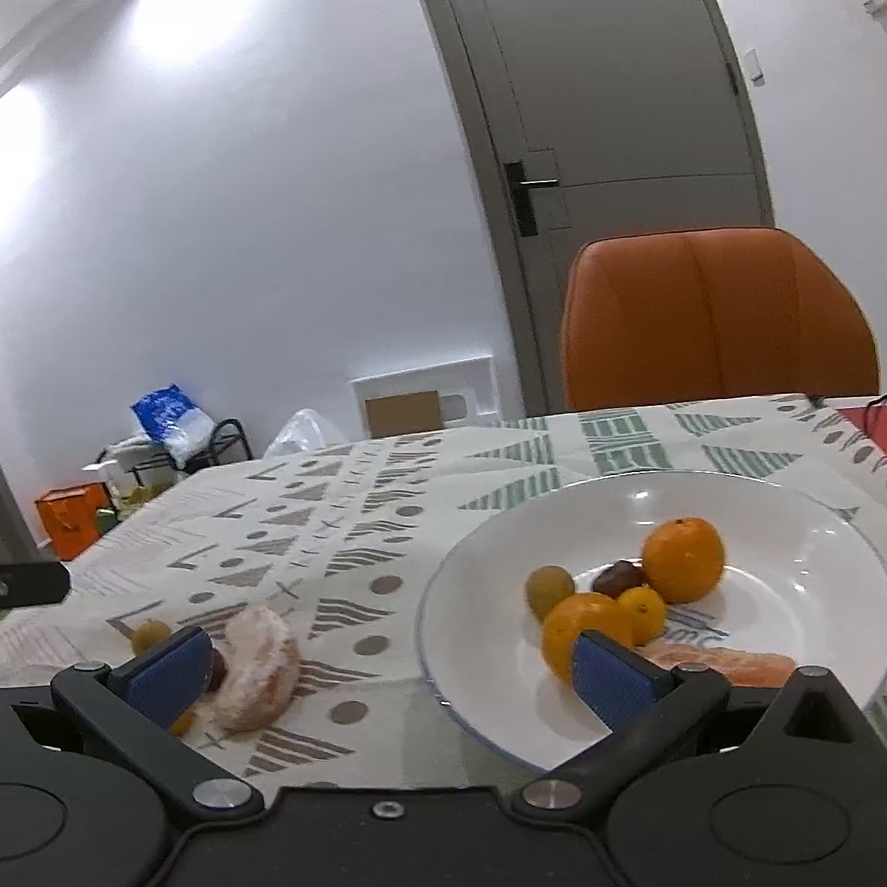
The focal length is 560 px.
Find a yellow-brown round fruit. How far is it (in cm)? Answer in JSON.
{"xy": [550, 583], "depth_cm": 24.9}
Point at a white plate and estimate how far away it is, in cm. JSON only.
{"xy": [806, 589], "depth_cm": 20.1}
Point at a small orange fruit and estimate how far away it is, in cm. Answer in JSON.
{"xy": [684, 552], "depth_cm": 22.8}
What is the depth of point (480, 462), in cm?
45.0
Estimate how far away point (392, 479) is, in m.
0.47
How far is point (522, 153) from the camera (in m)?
1.38
